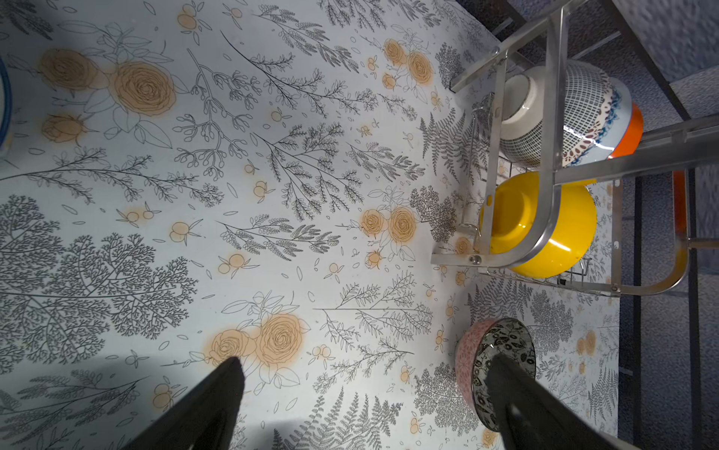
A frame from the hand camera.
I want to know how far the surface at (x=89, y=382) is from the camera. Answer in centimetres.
~17.3 centimetres
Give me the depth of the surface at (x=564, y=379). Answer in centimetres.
~45.8 centimetres
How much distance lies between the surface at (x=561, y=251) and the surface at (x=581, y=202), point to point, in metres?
~0.046 metres
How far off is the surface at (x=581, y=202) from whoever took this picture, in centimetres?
~23.5 centimetres
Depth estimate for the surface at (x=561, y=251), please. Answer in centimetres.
~23.5 centimetres
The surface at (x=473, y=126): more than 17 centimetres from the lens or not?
yes
